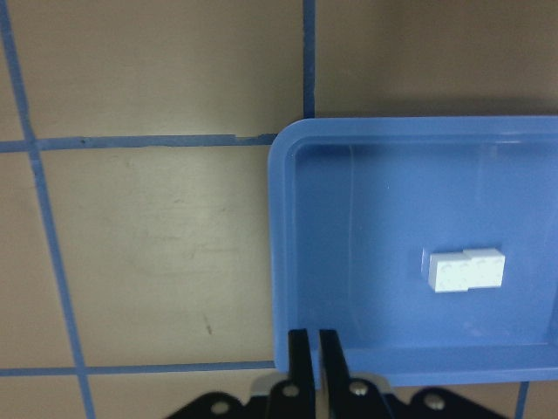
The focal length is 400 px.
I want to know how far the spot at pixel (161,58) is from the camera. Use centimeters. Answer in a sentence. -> Relative to the camera, the spot at pixel (161,58) sits at a depth of 33.3cm.
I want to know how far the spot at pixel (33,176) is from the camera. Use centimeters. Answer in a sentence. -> Relative to the camera, the spot at pixel (33,176) sits at a depth of 35.9cm.
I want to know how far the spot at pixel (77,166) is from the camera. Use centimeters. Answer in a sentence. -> Relative to the camera, the spot at pixel (77,166) sits at a depth of 35.7cm.
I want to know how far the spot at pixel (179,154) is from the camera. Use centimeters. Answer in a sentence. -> Relative to the camera, the spot at pixel (179,154) sits at a depth of 35.7cm.
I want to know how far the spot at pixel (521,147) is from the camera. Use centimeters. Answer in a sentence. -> Relative to the camera, the spot at pixel (521,147) sits at a depth of 36.4cm.
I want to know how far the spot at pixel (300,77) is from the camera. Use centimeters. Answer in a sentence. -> Relative to the camera, the spot at pixel (300,77) sits at a depth of 34.1cm.
